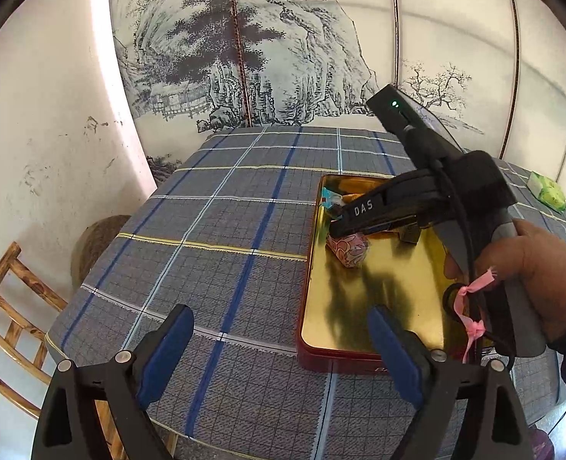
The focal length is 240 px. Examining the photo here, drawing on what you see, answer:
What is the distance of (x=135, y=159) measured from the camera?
2.880 ft

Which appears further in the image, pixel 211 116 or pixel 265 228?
pixel 211 116

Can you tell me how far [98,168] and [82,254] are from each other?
13.43 inches

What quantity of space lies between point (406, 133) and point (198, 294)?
0.244 meters

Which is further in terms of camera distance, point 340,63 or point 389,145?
point 340,63

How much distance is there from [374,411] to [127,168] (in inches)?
44.05

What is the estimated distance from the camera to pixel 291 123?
0.749 m

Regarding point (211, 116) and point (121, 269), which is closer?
point (121, 269)

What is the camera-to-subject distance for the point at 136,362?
0.061 meters

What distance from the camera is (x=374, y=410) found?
139 millimetres

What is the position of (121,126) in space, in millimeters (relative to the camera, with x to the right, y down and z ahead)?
(-685, -454, 763)

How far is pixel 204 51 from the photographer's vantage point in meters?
0.579

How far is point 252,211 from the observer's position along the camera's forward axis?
1.127 feet

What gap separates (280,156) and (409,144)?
0.375 meters

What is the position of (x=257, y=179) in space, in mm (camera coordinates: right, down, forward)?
(-45, -90, 415)

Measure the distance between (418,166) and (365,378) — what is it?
16.9 centimetres

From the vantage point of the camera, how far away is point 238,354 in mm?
187

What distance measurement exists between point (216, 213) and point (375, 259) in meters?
0.232

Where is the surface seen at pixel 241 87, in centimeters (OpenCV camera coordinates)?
(-13.6, -47.2, 67.3)

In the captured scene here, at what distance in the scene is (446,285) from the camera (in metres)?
0.223

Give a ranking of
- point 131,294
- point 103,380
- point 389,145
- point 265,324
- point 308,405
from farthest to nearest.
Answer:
1. point 389,145
2. point 131,294
3. point 265,324
4. point 308,405
5. point 103,380

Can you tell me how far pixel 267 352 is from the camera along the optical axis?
7.39 inches

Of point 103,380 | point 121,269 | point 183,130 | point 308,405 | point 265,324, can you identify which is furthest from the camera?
point 183,130
